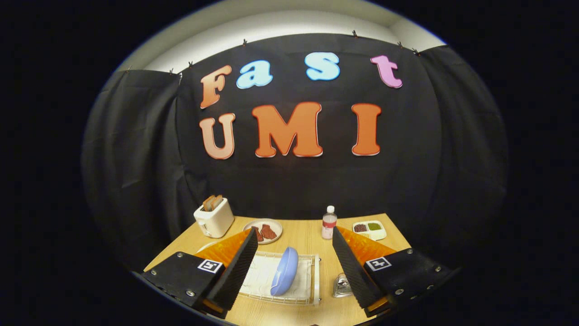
Input: How far from the camera would you say the wooden table at (303, 235) is?
Output: The camera sees the wooden table at (303, 235) at a depth of 23.7 inches.
Input: How far is the toaster at (214, 218) from where the picture was taken?
Output: The range from the camera to the toaster at (214, 218) is 21.7 inches.
Input: Estimate the true distance between the wooden table at (303, 235) and pixel (214, 157).
Output: The 3D distance between the wooden table at (303, 235) and pixel (214, 157) comes to 28.3 inches.
Input: Estimate the distance that separates the toaster at (214, 218) and pixel (207, 72).
Output: The distance of the toaster at (214, 218) from pixel (207, 72) is about 42.2 inches.
Input: If you stretched a string from pixel (292, 85) straight to pixel (318, 59), how long would it be?
Output: The vector from pixel (292, 85) to pixel (318, 59) has a length of 9.5 inches.
